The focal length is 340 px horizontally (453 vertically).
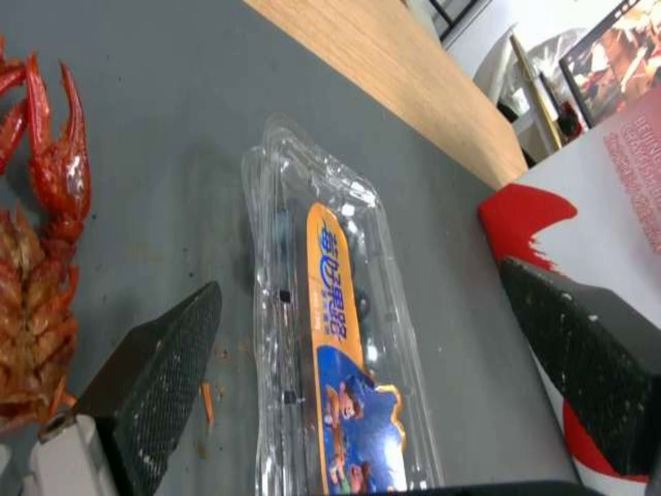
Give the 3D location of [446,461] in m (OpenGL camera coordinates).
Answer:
(0.085, -0.113, -0.242)

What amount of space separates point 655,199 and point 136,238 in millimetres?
419

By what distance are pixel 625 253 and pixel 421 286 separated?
0.21 metres

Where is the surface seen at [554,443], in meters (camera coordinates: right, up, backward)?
(0.246, -0.156, -0.362)

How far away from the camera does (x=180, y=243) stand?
168mm

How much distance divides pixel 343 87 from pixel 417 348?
0.20 meters

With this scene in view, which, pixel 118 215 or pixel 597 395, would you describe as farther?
pixel 118 215

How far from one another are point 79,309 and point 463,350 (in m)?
0.29

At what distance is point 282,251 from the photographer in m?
0.20

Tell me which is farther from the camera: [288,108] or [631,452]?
[288,108]

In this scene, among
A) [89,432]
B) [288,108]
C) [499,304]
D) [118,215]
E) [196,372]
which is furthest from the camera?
[499,304]

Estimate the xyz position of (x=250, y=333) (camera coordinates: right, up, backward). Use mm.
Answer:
(-41, -31, -176)

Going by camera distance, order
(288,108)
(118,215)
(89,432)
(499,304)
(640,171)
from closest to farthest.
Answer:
(89,432) → (118,215) → (288,108) → (640,171) → (499,304)

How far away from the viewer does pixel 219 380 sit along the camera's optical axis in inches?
6.20

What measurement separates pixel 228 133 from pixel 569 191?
1.192 ft

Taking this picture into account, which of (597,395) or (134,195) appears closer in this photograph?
(597,395)

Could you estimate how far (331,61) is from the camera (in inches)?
12.89

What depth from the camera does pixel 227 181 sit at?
0.20 meters

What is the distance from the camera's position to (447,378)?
10.90 inches

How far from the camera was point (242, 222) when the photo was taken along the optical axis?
19.6 cm

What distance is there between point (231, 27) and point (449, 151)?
31.4 cm

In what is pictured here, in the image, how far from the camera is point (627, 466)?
0.07 meters

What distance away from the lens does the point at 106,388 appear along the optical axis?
7.8 centimetres
